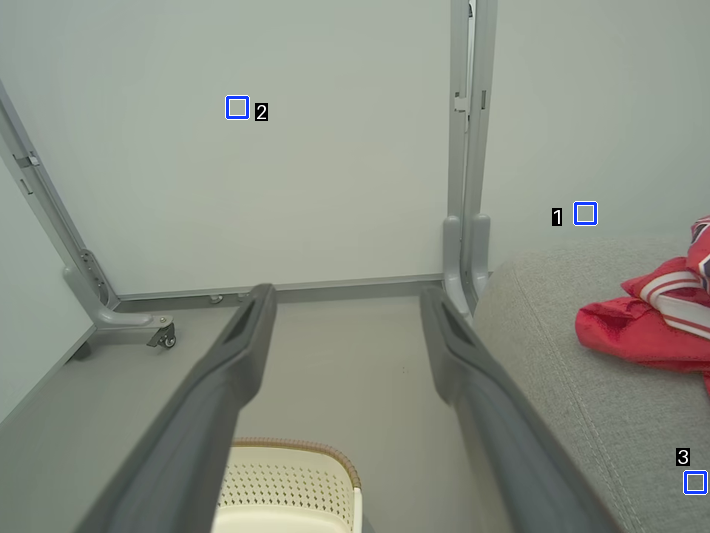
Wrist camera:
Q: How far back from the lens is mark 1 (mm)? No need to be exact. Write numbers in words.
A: Eight hundred thirty-one millimetres
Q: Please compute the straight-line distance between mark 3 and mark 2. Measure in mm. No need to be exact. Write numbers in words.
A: Eight hundred thirty-two millimetres
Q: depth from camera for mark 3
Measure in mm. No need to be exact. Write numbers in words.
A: Two hundred thirty-six millimetres
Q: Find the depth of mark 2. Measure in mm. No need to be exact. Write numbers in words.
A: Seven hundred thirty-eight millimetres
